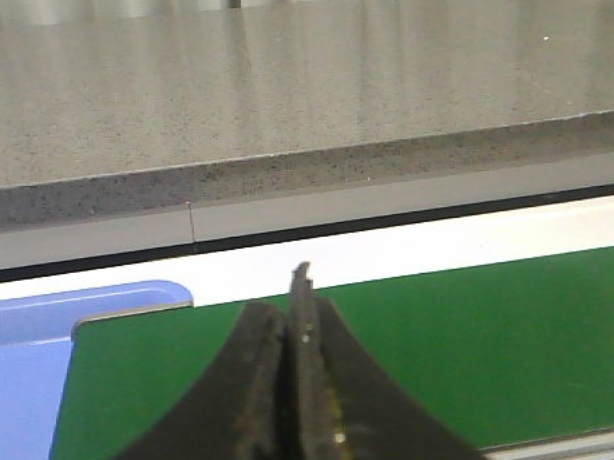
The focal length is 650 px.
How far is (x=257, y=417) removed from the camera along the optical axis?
0.268 ft

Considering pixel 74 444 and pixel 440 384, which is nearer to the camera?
pixel 74 444

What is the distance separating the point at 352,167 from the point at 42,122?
34.0cm

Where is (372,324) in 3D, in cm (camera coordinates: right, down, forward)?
(4.2, 6.0, 42.4)

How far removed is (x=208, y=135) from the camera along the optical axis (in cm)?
63.7

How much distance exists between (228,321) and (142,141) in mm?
271

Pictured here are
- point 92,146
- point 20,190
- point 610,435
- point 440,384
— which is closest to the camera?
point 610,435

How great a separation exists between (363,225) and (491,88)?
213 mm

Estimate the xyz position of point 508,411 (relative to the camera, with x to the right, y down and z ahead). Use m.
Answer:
(0.106, 0.095, 0.357)

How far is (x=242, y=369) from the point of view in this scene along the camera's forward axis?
0.307ft

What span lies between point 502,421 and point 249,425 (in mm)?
302

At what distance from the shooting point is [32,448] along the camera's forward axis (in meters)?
0.435

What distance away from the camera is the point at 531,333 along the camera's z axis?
407mm

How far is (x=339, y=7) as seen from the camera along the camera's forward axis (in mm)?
1122

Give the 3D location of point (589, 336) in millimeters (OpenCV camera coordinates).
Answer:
(167, 62, 402)

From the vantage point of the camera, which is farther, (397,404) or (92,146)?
(92,146)

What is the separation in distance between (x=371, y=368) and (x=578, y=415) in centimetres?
30.1

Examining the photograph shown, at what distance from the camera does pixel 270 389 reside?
9.1cm

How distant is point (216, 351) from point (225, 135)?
0.282 m

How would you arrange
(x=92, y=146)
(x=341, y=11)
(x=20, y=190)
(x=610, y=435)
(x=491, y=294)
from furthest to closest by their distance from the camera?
(x=341, y=11) > (x=92, y=146) > (x=20, y=190) > (x=491, y=294) > (x=610, y=435)

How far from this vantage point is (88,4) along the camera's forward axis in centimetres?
112.7

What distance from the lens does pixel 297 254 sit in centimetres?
61.9

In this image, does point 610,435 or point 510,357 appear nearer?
point 610,435
